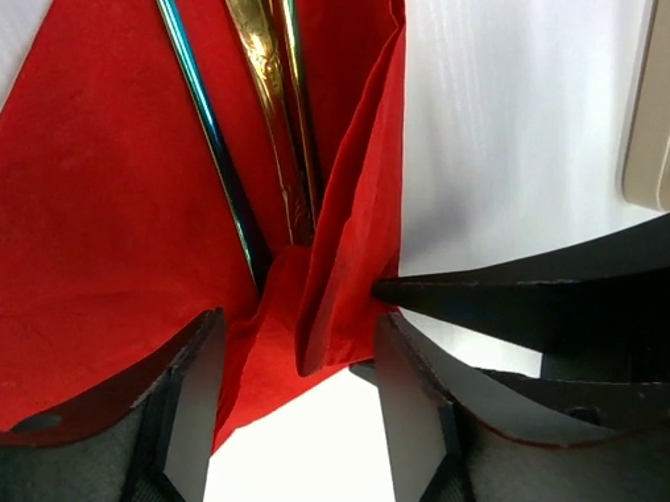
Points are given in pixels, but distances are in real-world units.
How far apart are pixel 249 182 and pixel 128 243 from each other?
0.043m

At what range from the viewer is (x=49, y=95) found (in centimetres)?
13.0

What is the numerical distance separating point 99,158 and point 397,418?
0.344 feet

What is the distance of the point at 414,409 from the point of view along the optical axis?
9.8cm

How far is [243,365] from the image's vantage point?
0.588 feet

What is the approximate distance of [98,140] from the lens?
0.458 ft

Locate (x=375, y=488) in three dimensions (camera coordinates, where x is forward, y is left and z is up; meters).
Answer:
(0.267, -0.021, -0.123)

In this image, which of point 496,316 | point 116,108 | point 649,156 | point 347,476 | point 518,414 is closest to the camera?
point 518,414

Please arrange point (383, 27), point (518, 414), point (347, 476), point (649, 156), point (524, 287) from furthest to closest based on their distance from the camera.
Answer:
1. point (649, 156)
2. point (347, 476)
3. point (524, 287)
4. point (383, 27)
5. point (518, 414)

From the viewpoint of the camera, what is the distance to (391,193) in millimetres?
192

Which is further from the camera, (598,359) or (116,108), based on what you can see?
(598,359)

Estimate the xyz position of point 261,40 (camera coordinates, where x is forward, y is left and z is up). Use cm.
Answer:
(15.5, 2.2, 6.3)

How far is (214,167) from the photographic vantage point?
0.161 metres

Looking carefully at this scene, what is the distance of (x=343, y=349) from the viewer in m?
0.193

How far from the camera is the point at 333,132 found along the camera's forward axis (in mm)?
174

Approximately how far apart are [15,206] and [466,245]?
18.0 cm

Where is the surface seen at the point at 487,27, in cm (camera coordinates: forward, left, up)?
(20.4, -5.9, 8.7)

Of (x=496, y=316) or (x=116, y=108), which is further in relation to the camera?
(x=496, y=316)

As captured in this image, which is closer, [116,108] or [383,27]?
[116,108]

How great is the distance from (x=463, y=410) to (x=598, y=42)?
0.227 m

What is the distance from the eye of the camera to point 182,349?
0.108 meters

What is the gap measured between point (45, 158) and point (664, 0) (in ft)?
0.912

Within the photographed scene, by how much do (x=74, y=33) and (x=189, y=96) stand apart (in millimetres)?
33
